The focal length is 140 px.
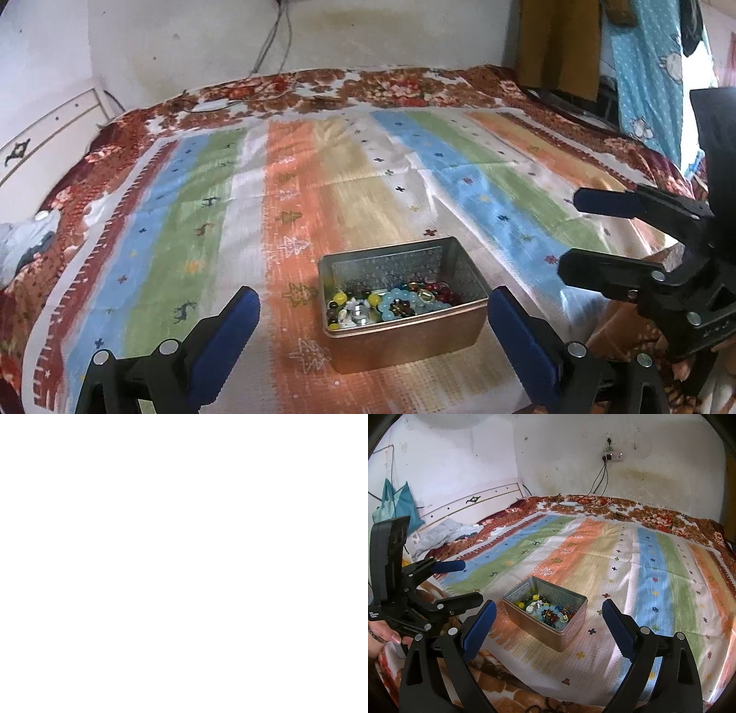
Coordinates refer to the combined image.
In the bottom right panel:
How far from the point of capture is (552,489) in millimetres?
1246

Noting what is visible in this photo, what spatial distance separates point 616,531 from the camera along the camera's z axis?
0.646 meters

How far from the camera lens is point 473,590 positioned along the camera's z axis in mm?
374

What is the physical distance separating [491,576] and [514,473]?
1340 mm

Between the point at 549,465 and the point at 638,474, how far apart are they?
2.640ft

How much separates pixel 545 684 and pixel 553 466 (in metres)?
1.453

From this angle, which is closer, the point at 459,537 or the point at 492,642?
the point at 492,642

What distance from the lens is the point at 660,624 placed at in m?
0.229

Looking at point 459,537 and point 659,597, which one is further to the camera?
point 459,537

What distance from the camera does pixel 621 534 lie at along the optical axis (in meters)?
0.611

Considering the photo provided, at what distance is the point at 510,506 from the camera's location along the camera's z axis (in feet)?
3.996

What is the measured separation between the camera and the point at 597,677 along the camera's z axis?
167 mm

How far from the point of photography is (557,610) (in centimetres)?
29.0

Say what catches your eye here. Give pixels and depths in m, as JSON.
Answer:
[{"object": "headboard", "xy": [479, 504], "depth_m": 0.996}, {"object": "floral blanket", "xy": [655, 515], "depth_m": 0.761}, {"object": "power strip", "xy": [613, 456], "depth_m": 0.772}]

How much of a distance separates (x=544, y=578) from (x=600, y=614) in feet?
0.637

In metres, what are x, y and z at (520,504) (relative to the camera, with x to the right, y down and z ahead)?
(-0.285, -0.558, 1.202)

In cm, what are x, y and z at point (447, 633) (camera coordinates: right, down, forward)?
(-6.3, 4.2, 6.1)

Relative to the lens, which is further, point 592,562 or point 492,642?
point 592,562
